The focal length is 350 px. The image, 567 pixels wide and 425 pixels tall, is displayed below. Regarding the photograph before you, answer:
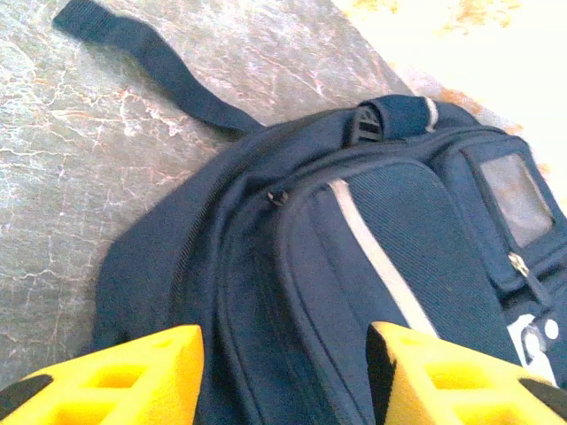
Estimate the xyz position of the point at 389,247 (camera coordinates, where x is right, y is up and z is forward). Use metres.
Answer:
(0.058, -0.018, 0.184)

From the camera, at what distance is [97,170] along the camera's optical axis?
180mm

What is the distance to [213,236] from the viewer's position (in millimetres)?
144

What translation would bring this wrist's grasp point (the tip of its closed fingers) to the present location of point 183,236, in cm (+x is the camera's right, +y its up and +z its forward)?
(-4.1, 2.5, 5.0)

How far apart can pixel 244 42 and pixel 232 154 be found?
128 mm

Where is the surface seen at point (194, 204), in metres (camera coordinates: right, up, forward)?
(-0.037, 0.004, 0.152)

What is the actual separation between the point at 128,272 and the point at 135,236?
0.056 feet

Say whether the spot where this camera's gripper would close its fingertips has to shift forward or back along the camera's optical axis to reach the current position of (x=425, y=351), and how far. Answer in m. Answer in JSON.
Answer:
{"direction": "back", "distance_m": 0.022}

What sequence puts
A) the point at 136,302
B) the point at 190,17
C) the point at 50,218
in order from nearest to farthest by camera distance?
the point at 136,302 → the point at 50,218 → the point at 190,17

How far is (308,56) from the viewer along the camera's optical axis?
0.290m

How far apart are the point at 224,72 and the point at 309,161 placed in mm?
104

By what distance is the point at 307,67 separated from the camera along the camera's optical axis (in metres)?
0.287

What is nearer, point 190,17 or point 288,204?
point 288,204

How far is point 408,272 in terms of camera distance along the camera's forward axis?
0.186m

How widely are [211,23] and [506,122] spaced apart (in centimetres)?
32.3

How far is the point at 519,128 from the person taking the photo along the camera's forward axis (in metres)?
0.374

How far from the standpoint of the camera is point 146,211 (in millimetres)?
189

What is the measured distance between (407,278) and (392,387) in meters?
0.121

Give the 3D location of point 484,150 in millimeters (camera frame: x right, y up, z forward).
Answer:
(168, 51, 283)

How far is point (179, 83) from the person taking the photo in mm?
213

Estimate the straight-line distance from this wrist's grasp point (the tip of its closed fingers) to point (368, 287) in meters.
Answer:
0.086

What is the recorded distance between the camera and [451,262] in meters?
0.208

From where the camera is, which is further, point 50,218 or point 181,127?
point 181,127

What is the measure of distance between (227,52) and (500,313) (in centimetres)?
25.3

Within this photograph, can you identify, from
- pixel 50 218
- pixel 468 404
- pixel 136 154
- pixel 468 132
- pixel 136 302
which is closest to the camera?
pixel 468 404

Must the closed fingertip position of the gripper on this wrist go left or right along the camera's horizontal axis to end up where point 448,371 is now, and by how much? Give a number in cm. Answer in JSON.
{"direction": "right", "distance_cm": 3.3}

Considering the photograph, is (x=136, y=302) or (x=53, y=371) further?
(x=136, y=302)
